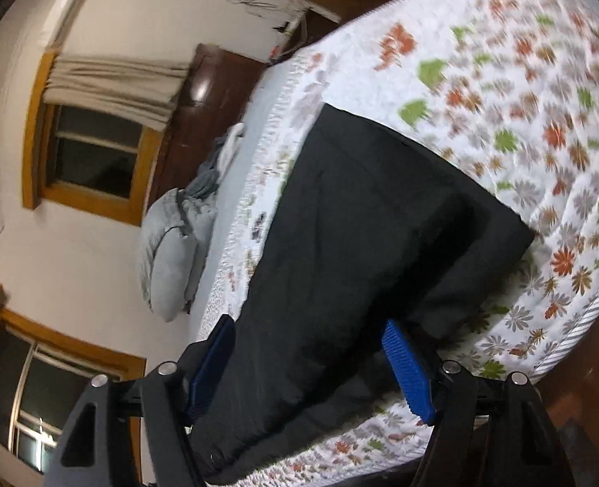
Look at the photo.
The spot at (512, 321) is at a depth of 0.087 metres.
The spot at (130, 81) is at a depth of 1.343 metres.
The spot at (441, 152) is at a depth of 0.123 metres.
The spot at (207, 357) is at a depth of 0.085 metres.
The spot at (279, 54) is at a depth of 1.395 metres.
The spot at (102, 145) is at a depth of 1.745 metres.
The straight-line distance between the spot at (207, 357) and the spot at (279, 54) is 1.882 metres.
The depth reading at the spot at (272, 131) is 0.598 metres.
